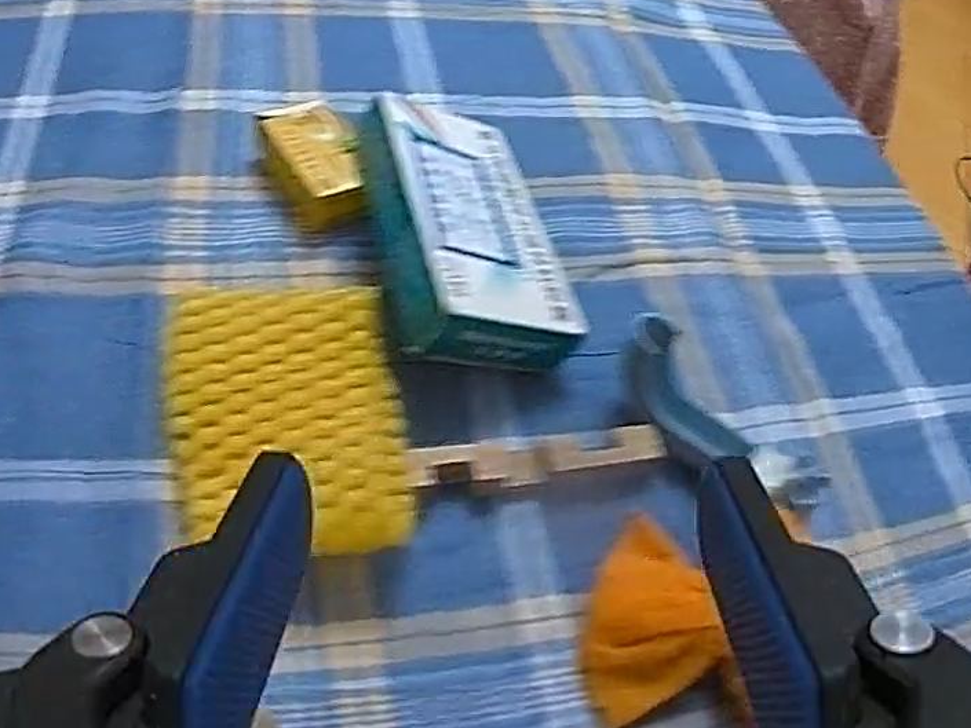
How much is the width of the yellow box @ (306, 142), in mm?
28 millimeters
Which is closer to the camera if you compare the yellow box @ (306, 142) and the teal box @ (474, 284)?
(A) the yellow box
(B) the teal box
(B) the teal box
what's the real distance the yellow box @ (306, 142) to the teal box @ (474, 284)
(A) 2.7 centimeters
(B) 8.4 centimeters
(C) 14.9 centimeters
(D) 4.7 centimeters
(B) 8.4 centimeters
